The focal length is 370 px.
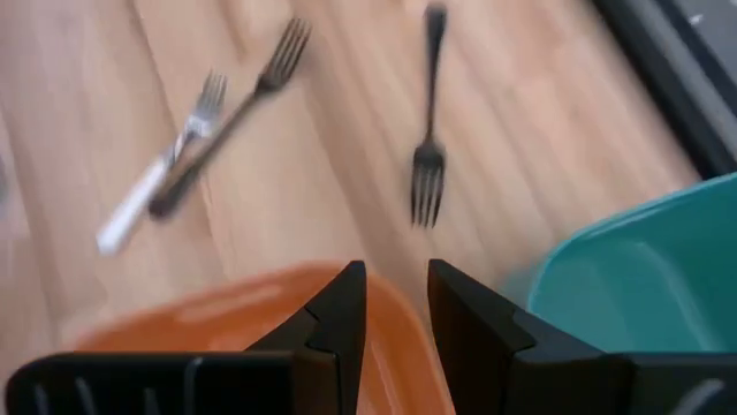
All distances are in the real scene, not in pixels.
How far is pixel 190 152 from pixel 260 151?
0.198 ft

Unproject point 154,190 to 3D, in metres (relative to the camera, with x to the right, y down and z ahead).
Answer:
(-0.176, -0.015, 0.310)

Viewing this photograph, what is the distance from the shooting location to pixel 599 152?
0.313 meters

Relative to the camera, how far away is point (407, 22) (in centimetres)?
34.3

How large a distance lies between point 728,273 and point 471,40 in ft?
0.855

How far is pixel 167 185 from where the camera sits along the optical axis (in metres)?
0.311

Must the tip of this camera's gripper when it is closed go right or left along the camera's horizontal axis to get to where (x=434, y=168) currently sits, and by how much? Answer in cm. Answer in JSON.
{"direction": "right", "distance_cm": 4.5}

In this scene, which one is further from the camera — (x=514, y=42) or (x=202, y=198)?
(x=514, y=42)

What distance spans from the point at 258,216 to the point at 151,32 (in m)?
0.206

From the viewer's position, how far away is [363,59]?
0.335m

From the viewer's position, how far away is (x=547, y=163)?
12.27 inches

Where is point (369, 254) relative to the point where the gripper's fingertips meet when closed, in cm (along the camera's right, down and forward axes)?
(-0.8, 1.7, 18.8)

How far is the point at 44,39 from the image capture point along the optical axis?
34.5cm

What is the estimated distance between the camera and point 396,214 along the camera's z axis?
0.304 meters

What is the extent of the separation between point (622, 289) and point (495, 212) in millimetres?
110

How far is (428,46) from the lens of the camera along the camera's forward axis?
33.7 cm

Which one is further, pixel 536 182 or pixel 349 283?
pixel 536 182

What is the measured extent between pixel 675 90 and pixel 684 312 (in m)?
0.181

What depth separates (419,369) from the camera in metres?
0.199

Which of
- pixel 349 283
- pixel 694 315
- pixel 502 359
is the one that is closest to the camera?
pixel 502 359

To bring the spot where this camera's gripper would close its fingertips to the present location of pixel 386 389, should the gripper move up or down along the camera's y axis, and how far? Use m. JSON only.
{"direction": "down", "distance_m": 0.113}

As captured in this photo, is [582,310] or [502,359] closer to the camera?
[502,359]

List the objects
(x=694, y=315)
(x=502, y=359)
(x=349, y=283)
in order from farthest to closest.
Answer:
(x=694, y=315), (x=349, y=283), (x=502, y=359)

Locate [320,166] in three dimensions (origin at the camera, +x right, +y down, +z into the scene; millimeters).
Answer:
(-38, -35, 314)

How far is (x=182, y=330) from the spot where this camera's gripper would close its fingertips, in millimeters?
178

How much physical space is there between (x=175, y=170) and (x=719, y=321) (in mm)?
431

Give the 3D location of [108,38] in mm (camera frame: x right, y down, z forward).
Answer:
(-238, -158, 344)
